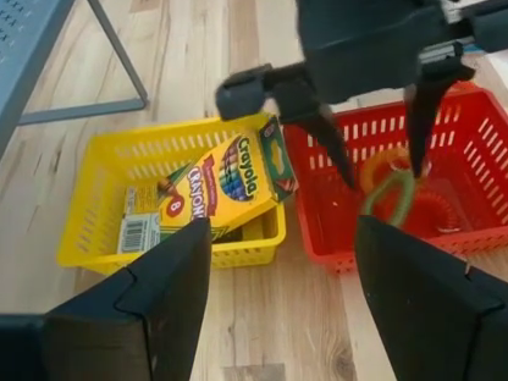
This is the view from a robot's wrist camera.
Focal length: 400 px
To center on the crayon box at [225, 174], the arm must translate left.
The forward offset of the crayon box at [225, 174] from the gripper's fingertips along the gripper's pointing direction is 169mm.
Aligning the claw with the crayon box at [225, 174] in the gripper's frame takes 30mm left and 48mm down.
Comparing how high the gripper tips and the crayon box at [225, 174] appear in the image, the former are lower.
